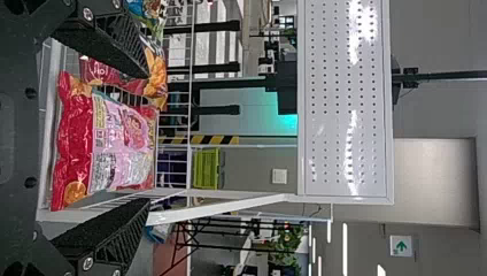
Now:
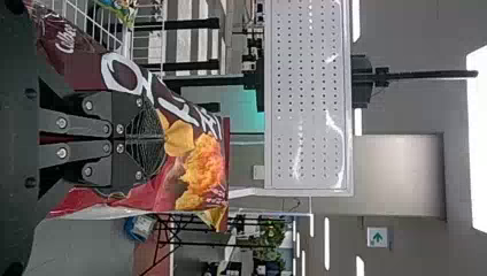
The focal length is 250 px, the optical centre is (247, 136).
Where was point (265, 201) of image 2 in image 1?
[285, 206]
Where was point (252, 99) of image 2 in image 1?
[273, 102]
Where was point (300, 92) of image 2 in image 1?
[336, 92]
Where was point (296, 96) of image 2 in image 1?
[332, 96]
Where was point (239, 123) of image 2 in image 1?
[258, 126]
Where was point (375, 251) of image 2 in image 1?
[398, 260]
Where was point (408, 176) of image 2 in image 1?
[436, 183]
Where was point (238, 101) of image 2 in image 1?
[258, 104]
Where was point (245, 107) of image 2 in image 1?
[265, 110]
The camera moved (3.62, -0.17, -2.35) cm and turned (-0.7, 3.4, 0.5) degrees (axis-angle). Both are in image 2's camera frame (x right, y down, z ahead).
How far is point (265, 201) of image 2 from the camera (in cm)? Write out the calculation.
Match in image 1: (285, 206)
Lens distortion: small
With the camera's turn undone = (285, 206) rotated by (0.7, -3.4, -0.5) degrees = (270, 202)
Shift in x = 270 - 265 = 5 px, too small to triangulate
Estimated depth ≈ 219.9 cm
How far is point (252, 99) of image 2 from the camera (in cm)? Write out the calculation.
Match in image 1: (273, 102)
Lens distortion: small
With the camera's turn undone = (273, 102) rotated by (0.7, -3.4, -0.5) degrees = (258, 99)
Shift in x = 258 - 252 = 6 px, too small to triangulate
Estimated depth ≈ 227.3 cm
